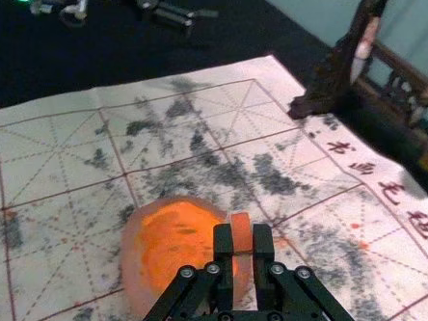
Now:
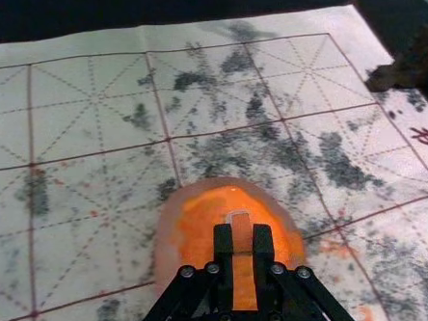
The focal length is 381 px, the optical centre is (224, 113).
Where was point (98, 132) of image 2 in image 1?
[63, 175]
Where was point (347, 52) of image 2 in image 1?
[271, 91]
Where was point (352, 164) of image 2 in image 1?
[282, 176]
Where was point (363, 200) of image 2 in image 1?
[294, 201]
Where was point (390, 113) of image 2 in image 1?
[310, 134]
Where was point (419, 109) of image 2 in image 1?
[333, 128]
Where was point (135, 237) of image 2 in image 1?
[102, 255]
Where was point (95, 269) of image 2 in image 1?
[69, 285]
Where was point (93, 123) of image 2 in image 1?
[58, 169]
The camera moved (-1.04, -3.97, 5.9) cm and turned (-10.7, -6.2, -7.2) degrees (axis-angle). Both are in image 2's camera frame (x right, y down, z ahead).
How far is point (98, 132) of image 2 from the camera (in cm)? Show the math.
Match in image 1: (63, 175)
Lens distortion: small
Without the rotation = (63, 175) rotated by (10.7, 6.2, 7.2) degrees = (109, 85)
Parallax in y = 85 - 132 = -47 px
Pixels from centre = 85 - 113 = -28 px
Depth = (focal length * move down - pixels from centre * move ahead) / parallax = (381 * (-3.97) - (-28) * 5.9) / (-47) = (-1512.57 - (-165.2)) / (-47) = -1347.37 / (-47) = 28.7 cm
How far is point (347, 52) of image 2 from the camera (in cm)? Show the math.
Match in image 1: (271, 91)
Lens distortion: small
Without the rotation = (271, 91) rotated by (10.7, 6.2, 7.2) degrees = (323, 26)
Parallax in y = 26 - 52 = -26 px
Pixels from centre = 26 - 113 = -87 px
Depth = (focal length * move down - pixels from centre * move ahead) / parallax = (381 * (-3.97) - (-87) * 5.9) / (-26) = (-1512.57 - (-513.3)) / (-26) = -999.27 / (-26) = 38.4 cm
